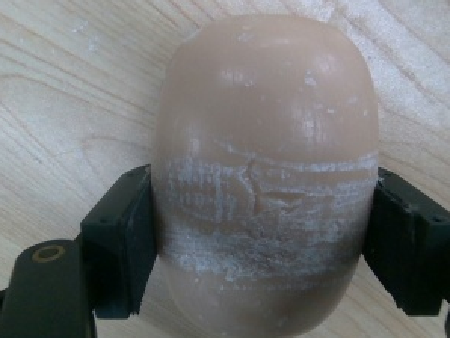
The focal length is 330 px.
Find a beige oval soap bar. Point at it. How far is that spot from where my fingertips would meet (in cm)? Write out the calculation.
Where the fingertips would meet: pixel (264, 196), depth ≈ 11.2 cm
Beige oval soap bar: pixel (266, 148), depth ≈ 6.4 cm
Forward = object depth − fingertip depth = 6.4 − 11.2 = -4.8 cm
Right of the fingertips ≈ -0.3 cm
Down from the fingertips ≈ -1.2 cm
Total distance = √(forward² + right² + down²) = √((-4.8)² + (-0.3)² + (-1.2)²) = 5.0 cm
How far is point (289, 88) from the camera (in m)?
0.063
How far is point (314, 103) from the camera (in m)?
0.063
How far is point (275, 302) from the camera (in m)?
0.075
